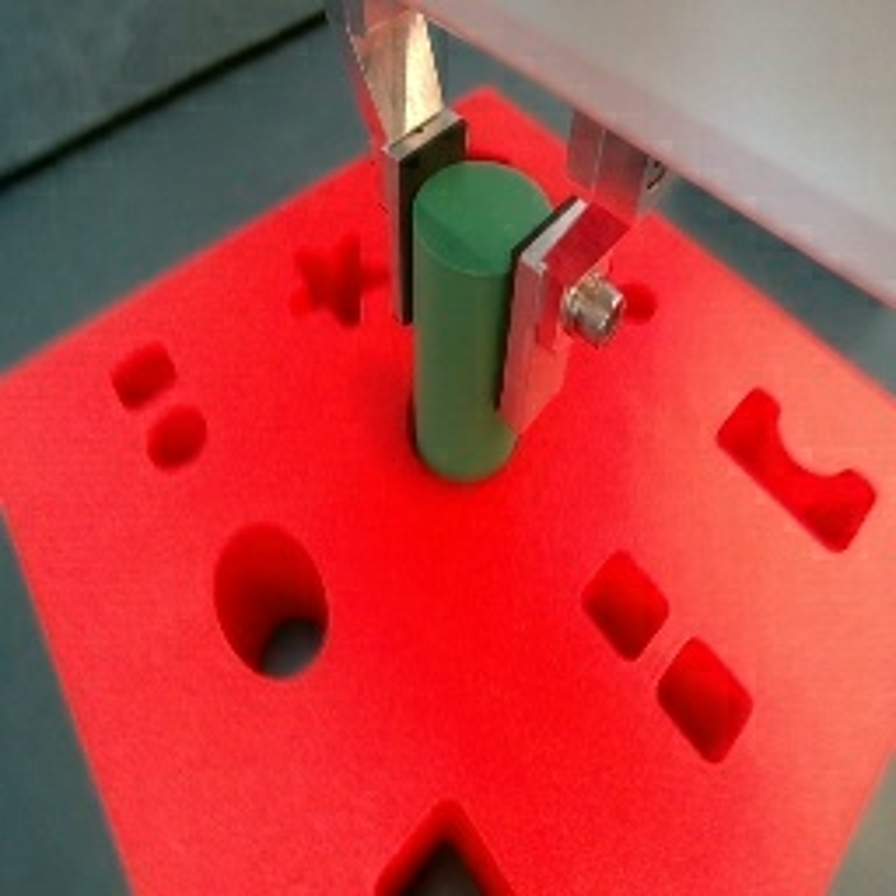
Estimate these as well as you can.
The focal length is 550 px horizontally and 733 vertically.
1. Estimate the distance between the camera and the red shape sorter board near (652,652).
0.138 meters
